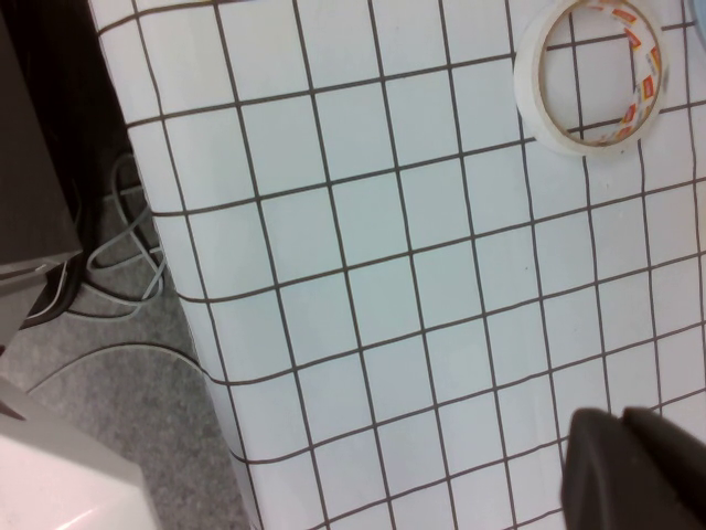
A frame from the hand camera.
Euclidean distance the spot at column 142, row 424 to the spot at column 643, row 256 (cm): 105.0
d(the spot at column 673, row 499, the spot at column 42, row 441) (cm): 26.5
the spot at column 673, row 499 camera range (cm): 8.4
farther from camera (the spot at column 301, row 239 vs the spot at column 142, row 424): spot at column 142, row 424
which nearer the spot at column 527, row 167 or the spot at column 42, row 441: spot at column 42, row 441
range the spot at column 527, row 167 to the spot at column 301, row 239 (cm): 14.3
